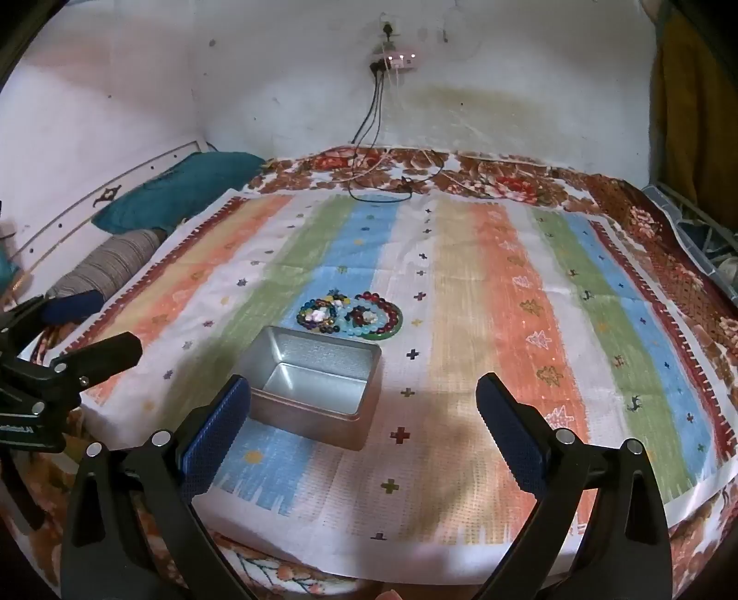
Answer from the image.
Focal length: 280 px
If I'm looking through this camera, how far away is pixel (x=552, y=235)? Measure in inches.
roughly 23.4 in
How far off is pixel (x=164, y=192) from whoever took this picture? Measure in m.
roughly 0.726 m
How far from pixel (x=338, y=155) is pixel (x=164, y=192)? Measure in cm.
roughly 67.6 cm
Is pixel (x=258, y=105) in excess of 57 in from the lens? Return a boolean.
false
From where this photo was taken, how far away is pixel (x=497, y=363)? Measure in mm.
roughly 333 mm
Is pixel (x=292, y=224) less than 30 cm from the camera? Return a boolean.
false
